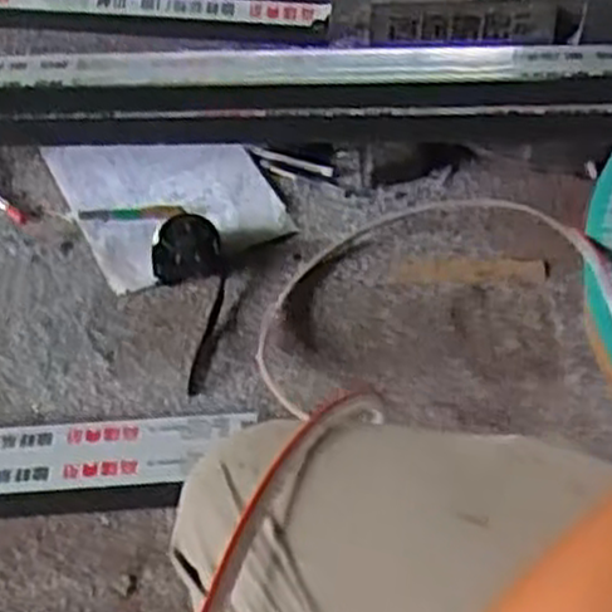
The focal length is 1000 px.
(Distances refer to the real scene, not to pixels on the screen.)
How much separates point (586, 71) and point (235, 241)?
0.407 meters

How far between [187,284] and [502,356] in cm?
31.9

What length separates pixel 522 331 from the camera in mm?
987

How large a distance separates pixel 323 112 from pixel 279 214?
12.3 cm

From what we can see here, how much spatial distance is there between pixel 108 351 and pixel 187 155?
0.255 meters

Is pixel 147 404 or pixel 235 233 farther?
pixel 235 233

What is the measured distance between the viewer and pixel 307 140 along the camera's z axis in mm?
1063

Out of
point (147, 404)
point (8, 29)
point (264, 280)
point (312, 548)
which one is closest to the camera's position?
point (312, 548)

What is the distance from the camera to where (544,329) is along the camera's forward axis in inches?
38.79

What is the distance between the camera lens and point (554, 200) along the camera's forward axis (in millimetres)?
1115

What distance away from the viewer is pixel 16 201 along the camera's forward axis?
1.095m

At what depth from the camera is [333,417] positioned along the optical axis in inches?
23.65

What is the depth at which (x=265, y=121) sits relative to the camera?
103.3 cm

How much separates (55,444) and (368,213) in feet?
1.402

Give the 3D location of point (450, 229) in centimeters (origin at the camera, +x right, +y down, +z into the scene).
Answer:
(15.5, -8.2, 107.2)

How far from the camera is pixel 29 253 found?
1.035m

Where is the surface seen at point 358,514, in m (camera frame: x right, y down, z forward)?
(0.028, 0.111, 0.539)

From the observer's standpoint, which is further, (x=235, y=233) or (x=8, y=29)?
(x=8, y=29)

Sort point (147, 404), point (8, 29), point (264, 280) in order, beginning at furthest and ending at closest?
point (8, 29)
point (264, 280)
point (147, 404)

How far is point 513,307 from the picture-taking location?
100.7 centimetres

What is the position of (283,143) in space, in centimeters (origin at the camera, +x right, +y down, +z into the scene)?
(-2.4, -17.6, 107.7)

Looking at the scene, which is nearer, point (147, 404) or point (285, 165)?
point (147, 404)
